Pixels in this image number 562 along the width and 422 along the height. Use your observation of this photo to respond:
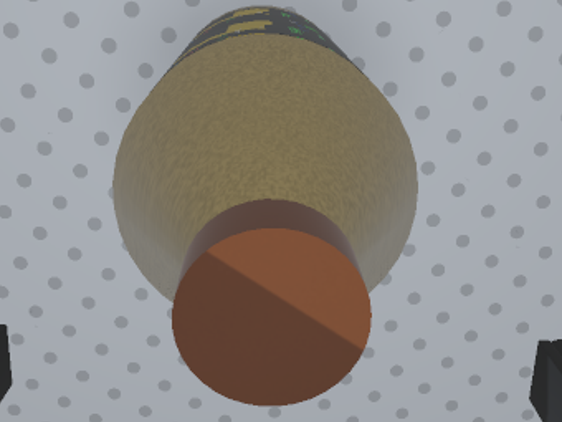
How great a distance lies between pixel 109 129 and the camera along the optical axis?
0.287m

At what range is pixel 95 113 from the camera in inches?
11.19

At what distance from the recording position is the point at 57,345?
320mm

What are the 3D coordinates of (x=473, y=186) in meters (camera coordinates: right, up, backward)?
(0.083, 0.011, -0.300)

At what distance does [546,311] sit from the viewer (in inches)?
12.70

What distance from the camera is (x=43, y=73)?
0.912 feet

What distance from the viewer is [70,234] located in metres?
0.302

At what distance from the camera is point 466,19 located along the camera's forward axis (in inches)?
10.89

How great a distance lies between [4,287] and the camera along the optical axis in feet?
1.013

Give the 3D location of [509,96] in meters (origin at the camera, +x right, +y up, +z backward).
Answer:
(0.095, 0.047, -0.288)

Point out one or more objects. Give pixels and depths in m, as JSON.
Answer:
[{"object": "bottle", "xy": [266, 258], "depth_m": 0.101}]
